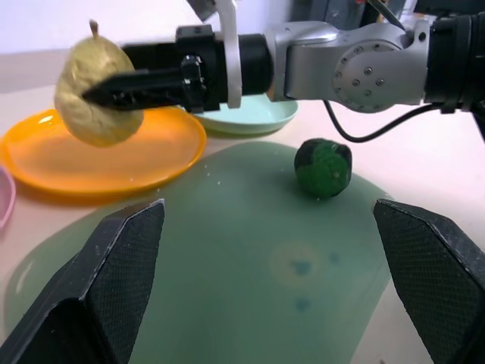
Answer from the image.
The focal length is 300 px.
Q: How wide is the green black-striped toy located at 324,166, so I know how far to open the claw?
A: 5.2 cm.
